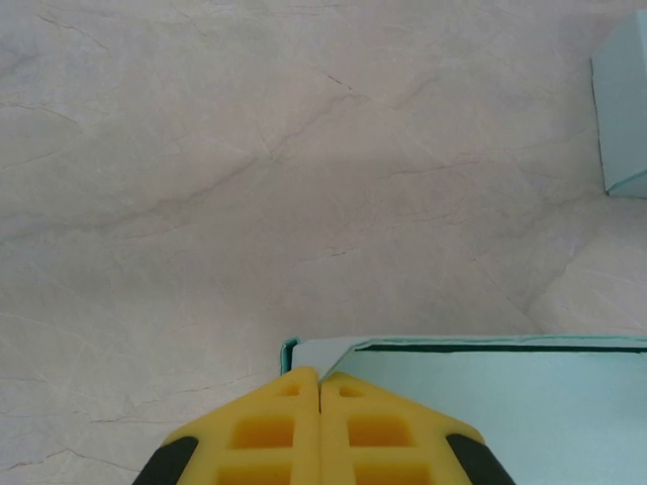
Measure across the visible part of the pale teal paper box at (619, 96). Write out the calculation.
True size: about 10.7 cm
Edges: (619, 25), (619, 195)
Size in pixels = 195 - 25 = 170 px
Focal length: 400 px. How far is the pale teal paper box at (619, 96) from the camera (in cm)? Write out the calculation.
Distance = focal length * true size / size in pixels = 400 * 10.7 / 170 = 25.2 cm
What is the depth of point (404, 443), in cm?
7.0
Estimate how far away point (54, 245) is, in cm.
22.2
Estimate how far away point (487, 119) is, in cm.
25.7
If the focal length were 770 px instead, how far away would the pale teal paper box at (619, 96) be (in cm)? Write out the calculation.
Distance = focal length * true size / size in pixels = 770 * 10.7 / 170 = 48.5 cm
